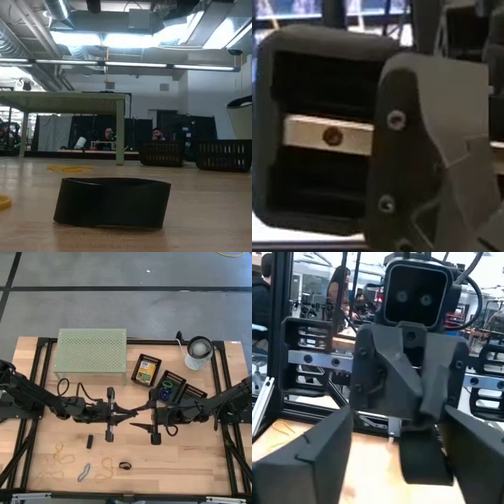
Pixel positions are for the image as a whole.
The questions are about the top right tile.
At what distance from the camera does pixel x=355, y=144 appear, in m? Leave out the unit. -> 0.174
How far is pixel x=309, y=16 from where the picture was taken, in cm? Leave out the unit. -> 335.0
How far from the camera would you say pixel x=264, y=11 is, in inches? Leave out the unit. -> 133.3
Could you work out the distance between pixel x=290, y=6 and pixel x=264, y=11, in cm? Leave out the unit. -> 15.1
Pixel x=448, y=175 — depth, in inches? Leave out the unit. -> 5.0
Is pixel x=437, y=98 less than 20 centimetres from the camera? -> yes
